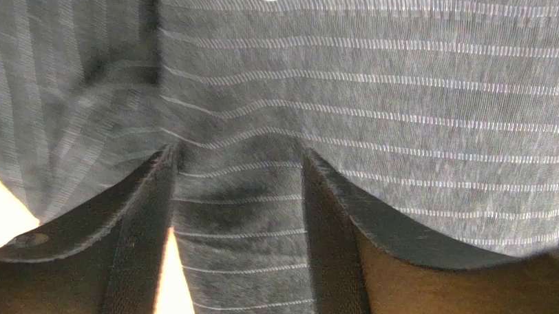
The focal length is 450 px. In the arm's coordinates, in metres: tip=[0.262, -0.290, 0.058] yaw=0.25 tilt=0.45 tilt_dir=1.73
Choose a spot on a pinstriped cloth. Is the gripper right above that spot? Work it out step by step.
Pinstriped cloth: at (88, 45)
Where the gripper would land: (236, 142)
Error right in the image: about -0.055 m
Error up in the image: about 0.030 m
Image right, in the arm's axes = (cos(yaw), sin(yaw)) = (cos(0.25), sin(0.25)) = (0.969, 0.247)
Image up, in the arm's axes = (-sin(yaw), cos(yaw)) = (-0.247, 0.969)
Move = error right * image right + error up * image up = -0.055 * (0.969, 0.247) + 0.030 * (-0.247, 0.969) = (-0.061, 0.015) m
Goal = tip + move = (0.262, -0.290) + (-0.061, 0.015) = (0.201, -0.275) m
Length of the move = sqrt((-0.061)^2 + 0.015^2) = 0.063 m
Lined up (within 0.02 m)? 0.063 >= 0.02, so no
